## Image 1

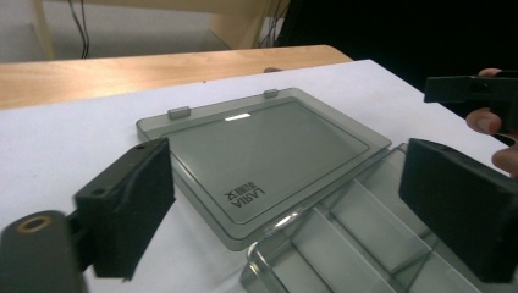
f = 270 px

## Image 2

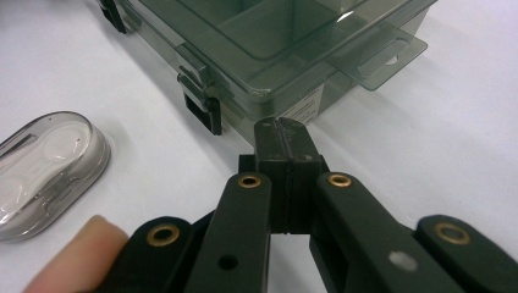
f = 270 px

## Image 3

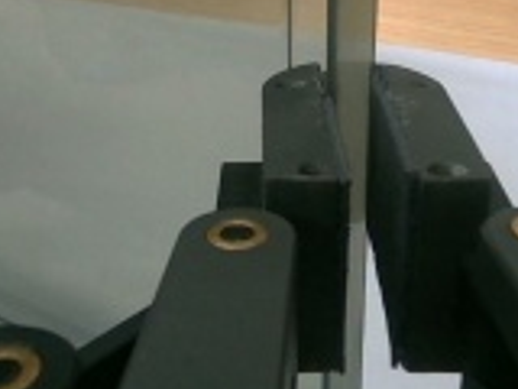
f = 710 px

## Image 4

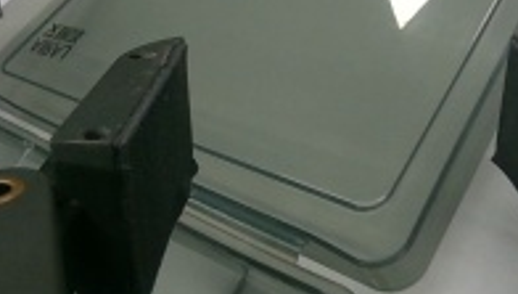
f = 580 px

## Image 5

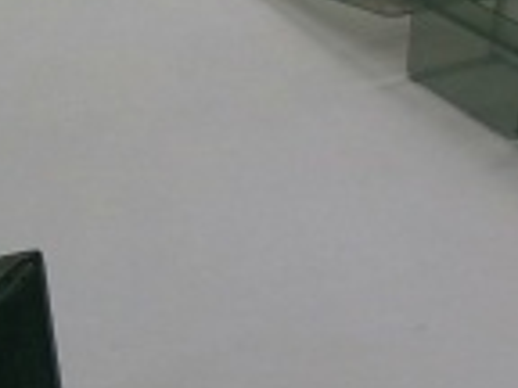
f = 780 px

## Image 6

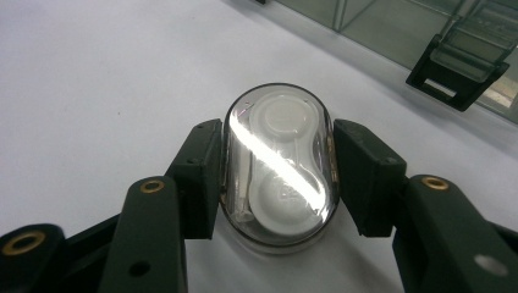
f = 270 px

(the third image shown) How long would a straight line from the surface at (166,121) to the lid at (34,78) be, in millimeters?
39mm
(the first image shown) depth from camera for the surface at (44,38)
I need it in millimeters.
1199mm
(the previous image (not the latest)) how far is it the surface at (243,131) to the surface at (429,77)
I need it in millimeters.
77mm
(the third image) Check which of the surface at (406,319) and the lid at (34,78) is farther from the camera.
the lid at (34,78)
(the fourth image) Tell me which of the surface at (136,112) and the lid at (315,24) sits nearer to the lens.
the surface at (136,112)
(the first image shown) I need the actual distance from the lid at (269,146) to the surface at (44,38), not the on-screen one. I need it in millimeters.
1452mm
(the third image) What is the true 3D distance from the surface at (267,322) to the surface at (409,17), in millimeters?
293mm
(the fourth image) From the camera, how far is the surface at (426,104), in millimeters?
145mm
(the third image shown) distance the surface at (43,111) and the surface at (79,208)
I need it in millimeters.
23mm
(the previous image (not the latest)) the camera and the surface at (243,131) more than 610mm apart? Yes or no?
no
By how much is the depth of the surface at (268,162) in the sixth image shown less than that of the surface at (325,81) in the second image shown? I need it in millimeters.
28mm
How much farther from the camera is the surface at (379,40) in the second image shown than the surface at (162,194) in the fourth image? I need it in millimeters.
34mm
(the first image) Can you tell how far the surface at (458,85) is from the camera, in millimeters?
238mm
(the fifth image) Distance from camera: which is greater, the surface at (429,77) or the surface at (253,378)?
the surface at (429,77)
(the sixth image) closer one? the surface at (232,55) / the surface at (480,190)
the surface at (480,190)
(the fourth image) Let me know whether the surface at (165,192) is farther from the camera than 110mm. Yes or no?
no
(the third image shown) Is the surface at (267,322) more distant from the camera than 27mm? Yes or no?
yes
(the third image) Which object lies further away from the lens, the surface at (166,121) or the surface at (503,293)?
the surface at (166,121)
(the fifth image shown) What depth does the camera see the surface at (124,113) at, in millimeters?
284mm
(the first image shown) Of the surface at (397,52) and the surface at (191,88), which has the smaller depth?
the surface at (191,88)
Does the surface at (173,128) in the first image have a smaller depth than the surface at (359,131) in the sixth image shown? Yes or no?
no
